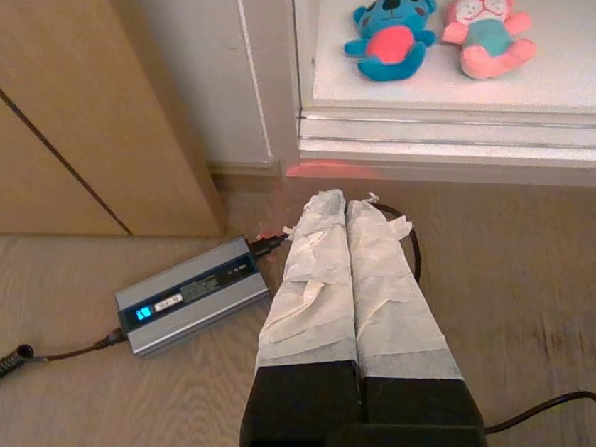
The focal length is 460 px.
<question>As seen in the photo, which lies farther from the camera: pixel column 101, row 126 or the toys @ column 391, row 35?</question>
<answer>toys @ column 391, row 35</answer>
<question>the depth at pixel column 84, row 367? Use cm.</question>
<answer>72.8</answer>
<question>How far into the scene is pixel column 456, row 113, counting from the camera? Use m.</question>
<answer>0.813</answer>
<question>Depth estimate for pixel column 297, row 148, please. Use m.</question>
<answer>0.783</answer>
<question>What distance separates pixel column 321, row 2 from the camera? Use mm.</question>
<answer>918</answer>
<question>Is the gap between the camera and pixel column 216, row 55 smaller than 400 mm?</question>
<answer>No</answer>
